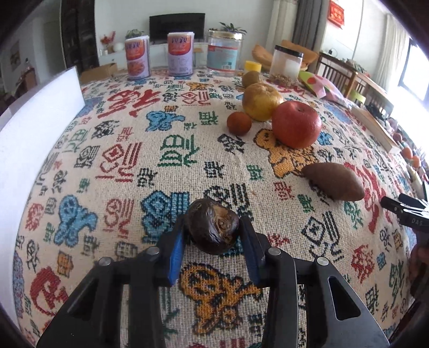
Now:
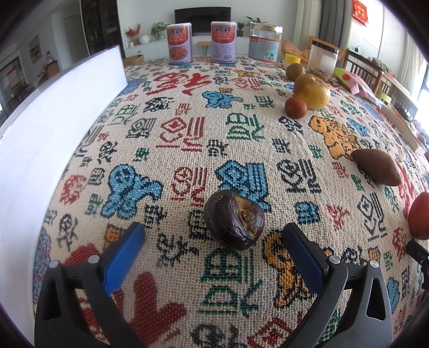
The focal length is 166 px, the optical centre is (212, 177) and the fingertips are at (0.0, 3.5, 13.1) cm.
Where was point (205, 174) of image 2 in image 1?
[131, 206]
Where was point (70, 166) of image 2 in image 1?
[32, 194]
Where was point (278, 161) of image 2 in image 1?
[207, 188]
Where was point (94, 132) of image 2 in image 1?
[51, 160]
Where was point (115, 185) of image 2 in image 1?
[63, 215]
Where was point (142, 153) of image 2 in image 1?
[84, 184]
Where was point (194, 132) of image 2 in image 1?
[129, 161]
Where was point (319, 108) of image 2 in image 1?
[271, 119]
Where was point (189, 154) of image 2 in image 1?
[121, 185]
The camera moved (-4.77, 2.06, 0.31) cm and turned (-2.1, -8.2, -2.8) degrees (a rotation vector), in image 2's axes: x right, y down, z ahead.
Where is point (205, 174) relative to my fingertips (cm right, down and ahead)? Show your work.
Same point in image 1: (131, 206)
Lens distortion: too large to triangulate
Depth by eye ≈ 14.3 cm
Right of the camera = (x - centre x) · depth / focal length = (205 - 212) · 14.3 / 166 = -0.6 cm
Down from the camera = (y - centre y) · depth / focal length = (174 - 177) · 14.3 / 166 = -0.3 cm
Offset = (right, down, depth) - fingertips = (-0.6, -0.3, 14.3) - (0.0, 3.5, 13.1) = (-0.6, -3.8, 1.2) cm
Between the fingers? no
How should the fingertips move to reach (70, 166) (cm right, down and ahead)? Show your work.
Same point in image 1: (32, 194)
Lens distortion: too large to triangulate
Depth by eye ≈ 15.3 cm
Right of the camera ≈ -18.1 cm
Down from the camera ≈ -1.3 cm
Offset = (right, down, depth) - fingertips = (-18.1, -1.3, 15.3) - (0.0, 3.5, 13.1) = (-18.1, -4.8, 2.2) cm
Between the fingers? no
